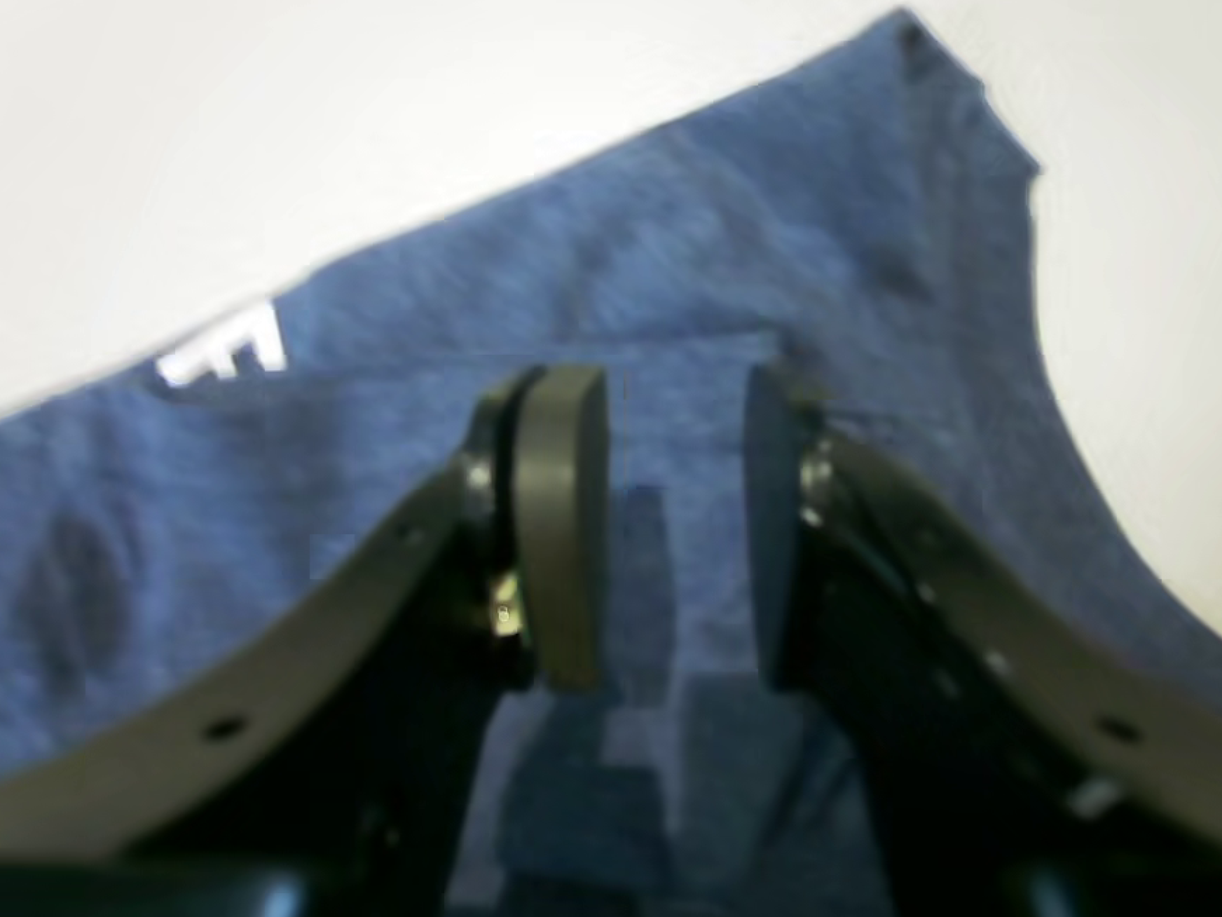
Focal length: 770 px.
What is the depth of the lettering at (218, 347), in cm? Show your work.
Physical size ≈ 2.9 cm
Edge pixels: (156, 362), (280, 334)
Size in pixels = √((280 − 156)² + (362 − 334)²) = 127 px
Distance from the camera = focal length × physical size ÷ size in pixels = 770 × 2.9 ÷ 127 = 17.6 cm
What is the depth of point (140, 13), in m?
0.18
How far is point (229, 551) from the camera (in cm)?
16.8
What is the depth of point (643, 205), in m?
0.17
